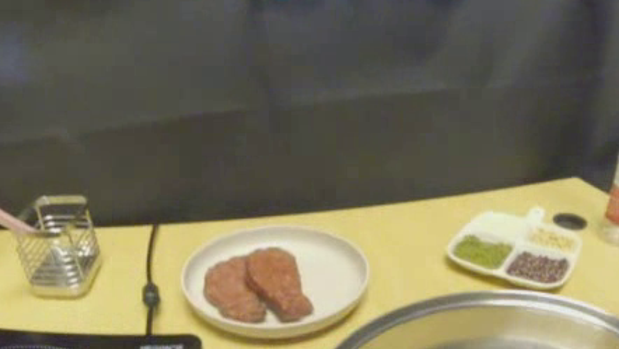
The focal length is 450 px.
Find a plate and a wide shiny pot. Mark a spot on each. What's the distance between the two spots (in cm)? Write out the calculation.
Plate: pixel (331, 261), depth ≈ 54.2 cm
Wide shiny pot: pixel (542, 342), depth ≈ 29.0 cm
Offset across the image ≈ 15.1 cm
Depth offset = 54.2 - 29.0 = 25.2 cm
Distance = √(offset across the image² + depth offset²) = √(15.1² + 25.2²) = 29.4 cm
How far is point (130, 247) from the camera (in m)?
0.633
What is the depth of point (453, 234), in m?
0.572
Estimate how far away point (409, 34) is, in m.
0.654
